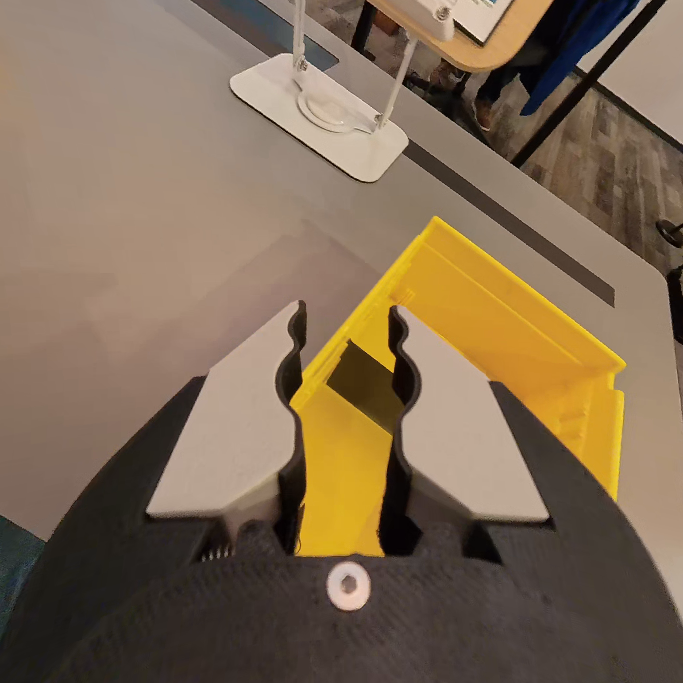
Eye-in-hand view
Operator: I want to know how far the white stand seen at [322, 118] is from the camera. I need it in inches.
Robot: It's roughly 18.9 inches from the lens.
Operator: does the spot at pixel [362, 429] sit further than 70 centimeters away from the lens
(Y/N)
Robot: N.
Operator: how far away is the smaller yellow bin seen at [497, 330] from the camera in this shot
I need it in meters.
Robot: Roughly 0.340 meters.
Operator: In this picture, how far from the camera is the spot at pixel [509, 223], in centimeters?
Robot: I'd estimate 54.4 centimeters.
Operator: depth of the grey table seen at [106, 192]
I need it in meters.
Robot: Estimated at 0.328 meters.
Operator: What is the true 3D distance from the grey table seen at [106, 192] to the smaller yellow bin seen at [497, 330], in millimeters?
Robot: Close to 384 millimeters.
